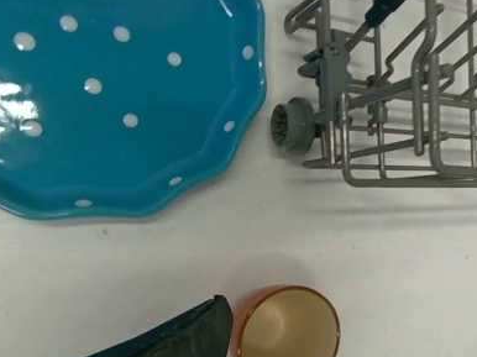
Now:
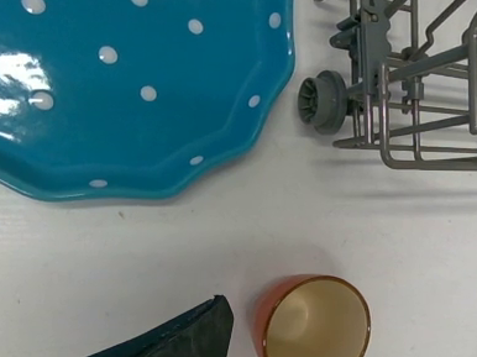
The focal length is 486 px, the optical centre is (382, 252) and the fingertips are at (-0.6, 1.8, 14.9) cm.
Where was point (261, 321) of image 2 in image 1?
[237, 329]
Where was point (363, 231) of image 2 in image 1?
[335, 245]
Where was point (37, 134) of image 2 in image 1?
[27, 158]
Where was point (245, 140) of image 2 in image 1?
[220, 161]
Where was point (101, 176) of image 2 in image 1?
[87, 196]
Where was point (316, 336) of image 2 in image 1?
[290, 343]
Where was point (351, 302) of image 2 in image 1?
[322, 310]
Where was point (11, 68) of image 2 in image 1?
[3, 99]
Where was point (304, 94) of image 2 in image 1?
[276, 119]
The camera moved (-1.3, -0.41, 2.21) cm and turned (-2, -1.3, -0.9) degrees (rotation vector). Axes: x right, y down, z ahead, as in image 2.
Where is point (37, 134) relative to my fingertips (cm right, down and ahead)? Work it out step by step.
Same point in image 1: (27, 158)
Lens distortion: small
Corrected for the turn = (27, 158) rotated by (2, 1.3, 0.9) degrees = (43, 136)
Shift in x = 43 − 37 = 6 px, too small to triangulate
Estimated depth ≈ 21.8 cm
Right of the camera ≈ -15.7 cm
Down from the camera ≈ -5.4 cm
From the fingertips = (right, down, depth) − fingertips = (-15.7, -5.4, 21.8) − (-0.6, 1.8, 14.9) = (-15.1, -7.2, 6.9) cm
If I closed now, would that point be between the fingertips? no
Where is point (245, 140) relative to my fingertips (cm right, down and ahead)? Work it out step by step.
Same point in image 1: (220, 161)
Lens distortion: small
Corrected for the turn = (220, 161) rotated by (2, 1.3, 0.9) degrees = (233, 142)
Shift in x = 233 − 245 = -12 px
Pixels from centre = 233 − 382 = -149 px
Depth = (focal length × move right − pixels from centre × move ahead) ÷ shift = (486 × (-1.3) − (-149) × 2.21) ÷ (-12) = (-631.8 − (-329.29)) ÷ (-12) = -302.51 ÷ (-12) = 25.2 cm
Right of the camera = (x − centre x) × depth ÷ focal length = (245 − 382) × 25.2 ÷ 486 = -7.1 cm
Down from the camera = (y − centre y) × depth ÷ focal length = (140 − 252) × 25.2 ÷ 486 = -5.8 cm
From the fingertips = (right, down, depth) − fingertips = (-7.1, -5.8, 25.2) − (-0.6, 1.8, 14.9) = (-6.5, -7.6, 10.3) cm
If I closed now, would that point be between the fingertips? no
